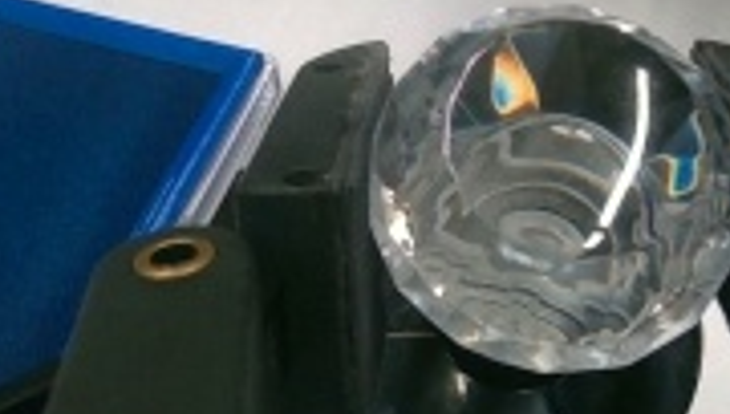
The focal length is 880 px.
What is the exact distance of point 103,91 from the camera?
231 millimetres

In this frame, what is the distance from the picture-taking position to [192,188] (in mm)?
214

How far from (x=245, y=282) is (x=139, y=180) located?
0.145 metres

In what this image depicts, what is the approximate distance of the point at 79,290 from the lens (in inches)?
7.90

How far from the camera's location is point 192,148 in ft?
0.715

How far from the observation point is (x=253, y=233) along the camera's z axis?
0.267 ft

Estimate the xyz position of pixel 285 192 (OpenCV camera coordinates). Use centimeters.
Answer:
(-0.7, -0.1, 8.0)

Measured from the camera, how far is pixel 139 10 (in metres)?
0.266

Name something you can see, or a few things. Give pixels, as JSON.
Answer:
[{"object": "stamp", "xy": [557, 184]}]

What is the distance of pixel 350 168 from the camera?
0.279 ft

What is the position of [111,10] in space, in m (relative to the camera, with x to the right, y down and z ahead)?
(-0.072, -0.057, 0.266)

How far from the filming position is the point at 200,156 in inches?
8.55
